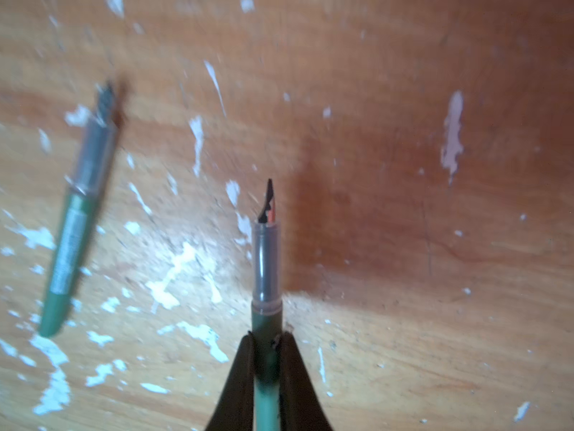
Q1. What's the z-distance of the spot at pixel (88, 298) from the camera?
A1. ~0.120 m

Q2. the spot at pixel (39, 323) further than 0.3 m from cam
Return a boolean.
A2. false

Q3. Estimate how far from the lens the spot at pixel (410, 194) is.
A3. ~0.107 m

